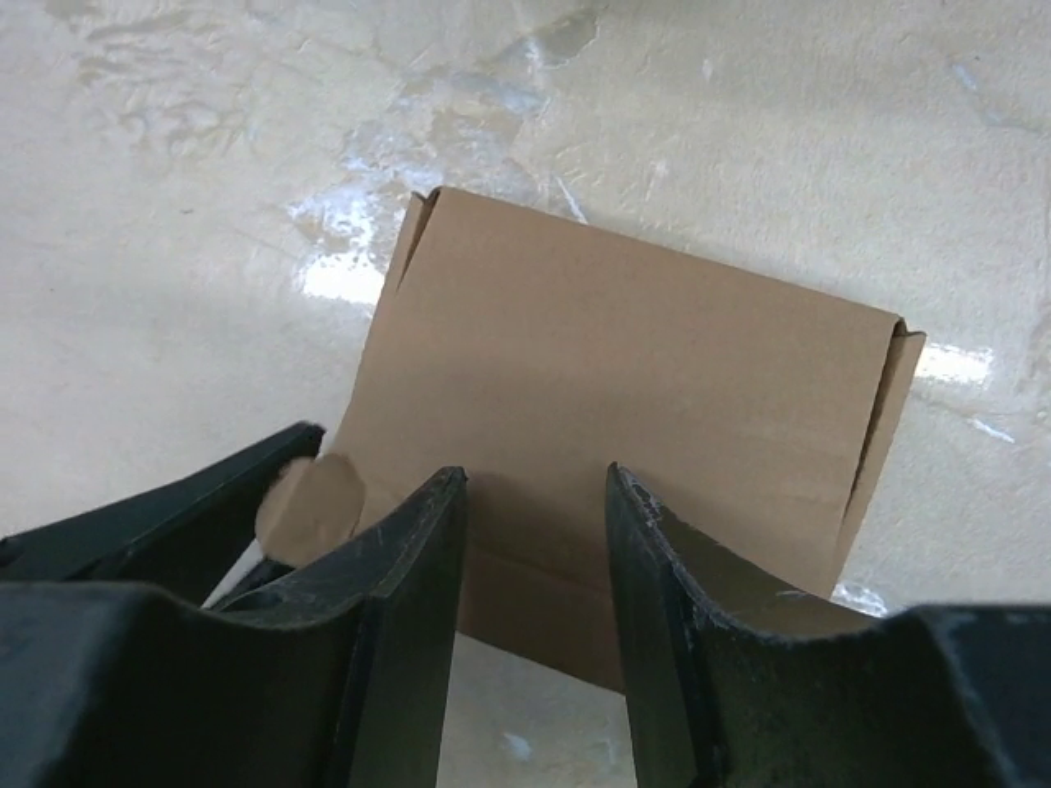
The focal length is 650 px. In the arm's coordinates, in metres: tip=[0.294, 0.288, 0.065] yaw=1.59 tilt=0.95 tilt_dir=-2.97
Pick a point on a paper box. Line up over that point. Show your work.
Paper box: pixel (641, 386)
Where the gripper would land: (542, 479)
Gap right in the image: about 0.024 m
Gap up in the image: about 0.024 m
Image right, in the arm's axes = (cos(yaw), sin(yaw)) = (cos(1.59), sin(1.59)) = (-0.019, 1.000)
Image up, in the arm's axes = (-sin(yaw), cos(yaw)) = (-1.000, -0.019)
Move = gap right * image right + gap up * image up = 0.024 * (-0.019, 1.000) + 0.024 * (-1.000, -0.019) = (-0.024, 0.024) m
Goal = tip + move = (0.294, 0.288) + (-0.024, 0.024) = (0.270, 0.312) m
Length of the move = sqrt((-0.024)^2 + 0.024^2) = 0.034 m
Lined up already (within 0.02 m)? 0.034 >= 0.02, so no
